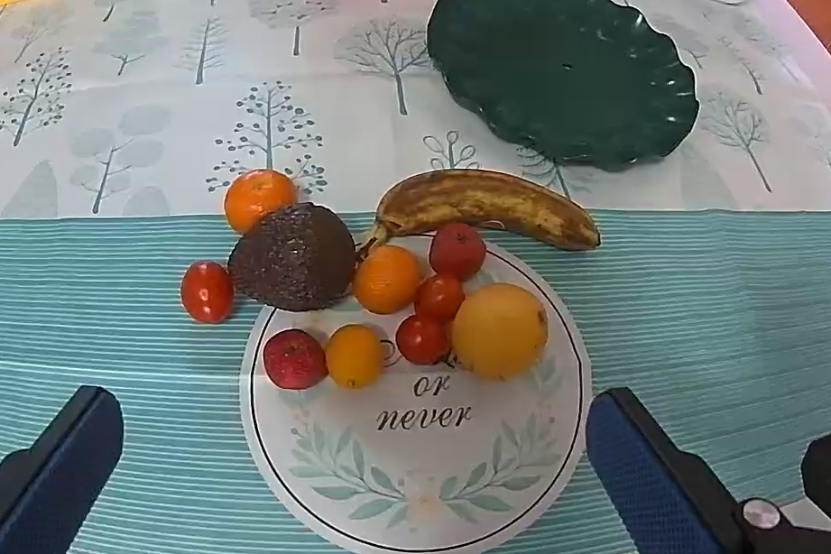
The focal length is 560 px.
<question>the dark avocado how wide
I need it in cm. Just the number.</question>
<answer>6.4</answer>
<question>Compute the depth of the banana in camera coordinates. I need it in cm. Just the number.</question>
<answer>33.9</answer>
